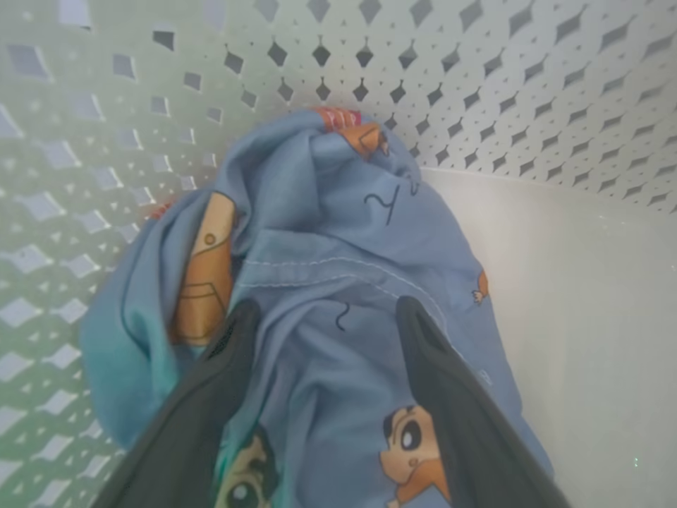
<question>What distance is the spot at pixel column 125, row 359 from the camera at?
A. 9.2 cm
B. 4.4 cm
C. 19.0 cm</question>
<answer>A</answer>
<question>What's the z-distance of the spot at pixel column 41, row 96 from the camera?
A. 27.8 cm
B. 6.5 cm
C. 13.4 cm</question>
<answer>B</answer>
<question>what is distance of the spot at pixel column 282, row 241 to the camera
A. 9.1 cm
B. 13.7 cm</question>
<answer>A</answer>
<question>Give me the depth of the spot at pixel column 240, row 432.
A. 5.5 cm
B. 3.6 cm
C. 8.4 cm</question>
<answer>C</answer>
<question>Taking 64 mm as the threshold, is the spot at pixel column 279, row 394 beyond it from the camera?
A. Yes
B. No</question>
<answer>A</answer>
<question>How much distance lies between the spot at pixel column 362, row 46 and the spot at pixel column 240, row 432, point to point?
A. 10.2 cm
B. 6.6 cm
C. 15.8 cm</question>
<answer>A</answer>
